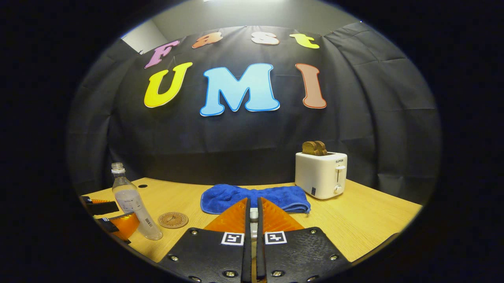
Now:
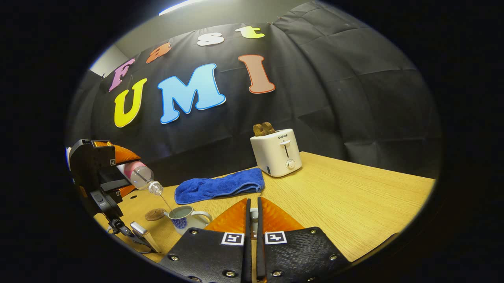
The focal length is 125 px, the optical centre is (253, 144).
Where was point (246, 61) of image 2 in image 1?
[303, 70]
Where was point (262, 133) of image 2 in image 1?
[315, 152]
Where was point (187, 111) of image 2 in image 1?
[234, 108]
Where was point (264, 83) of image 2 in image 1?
[317, 98]
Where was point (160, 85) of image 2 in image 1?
[206, 73]
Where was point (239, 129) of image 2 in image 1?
[285, 141]
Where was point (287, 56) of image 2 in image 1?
[340, 74]
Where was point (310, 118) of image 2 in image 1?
[353, 143]
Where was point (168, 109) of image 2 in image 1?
[212, 101]
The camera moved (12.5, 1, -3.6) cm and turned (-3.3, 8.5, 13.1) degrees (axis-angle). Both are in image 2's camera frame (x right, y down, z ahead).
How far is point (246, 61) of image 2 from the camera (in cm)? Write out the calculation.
In image 1: (303, 70)
Lens distortion: too large to triangulate
Depth: about 61.0 cm
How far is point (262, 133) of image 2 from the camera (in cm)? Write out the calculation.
In image 1: (315, 152)
Lens distortion: too large to triangulate
Depth: about 47.6 cm
